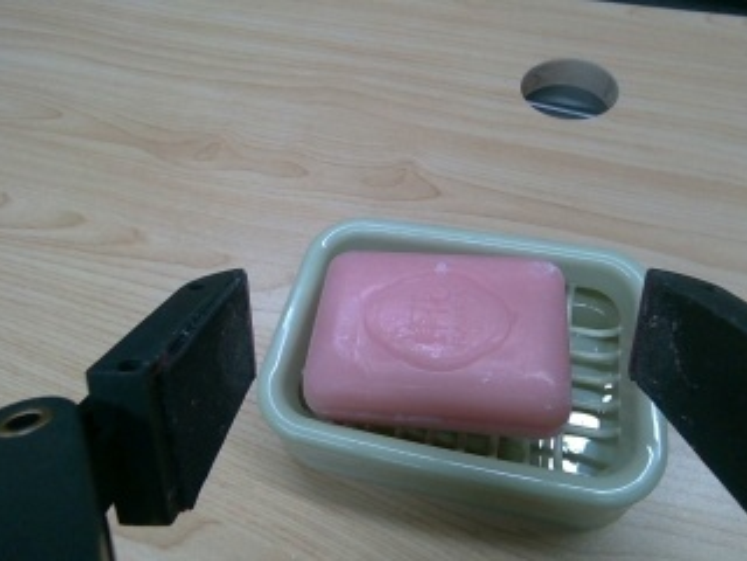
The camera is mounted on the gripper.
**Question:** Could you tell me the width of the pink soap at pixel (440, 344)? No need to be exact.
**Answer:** 5 cm

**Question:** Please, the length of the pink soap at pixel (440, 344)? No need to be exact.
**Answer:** 8 cm

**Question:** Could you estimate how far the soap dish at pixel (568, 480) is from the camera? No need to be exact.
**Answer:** 14 cm

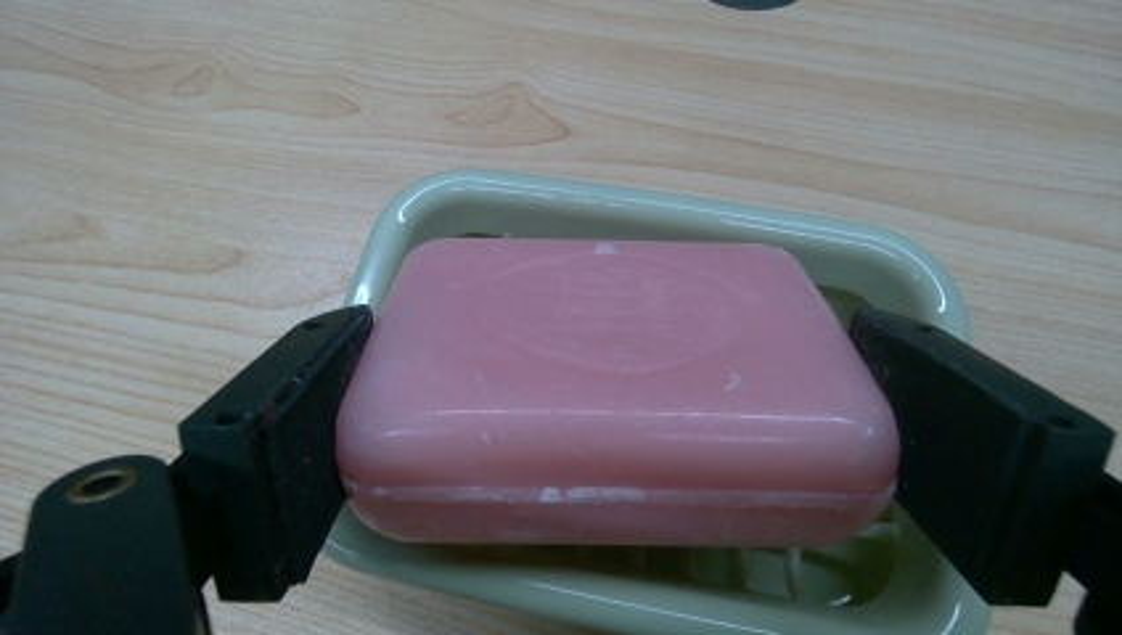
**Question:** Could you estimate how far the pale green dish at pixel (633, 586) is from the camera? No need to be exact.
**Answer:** 9 cm

